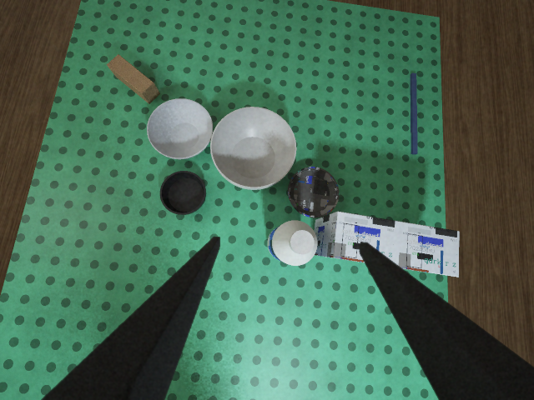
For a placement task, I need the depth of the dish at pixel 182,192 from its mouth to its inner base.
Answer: 0.9 inches.
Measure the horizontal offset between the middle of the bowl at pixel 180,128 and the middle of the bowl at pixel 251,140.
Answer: 5.5 inches.
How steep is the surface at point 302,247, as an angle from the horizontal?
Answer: 0°.
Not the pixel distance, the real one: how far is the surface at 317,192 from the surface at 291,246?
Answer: 7.9 inches.
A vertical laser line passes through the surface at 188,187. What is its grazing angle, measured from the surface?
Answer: 90°.
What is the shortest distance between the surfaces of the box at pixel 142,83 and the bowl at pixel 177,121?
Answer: 1.5 inches.
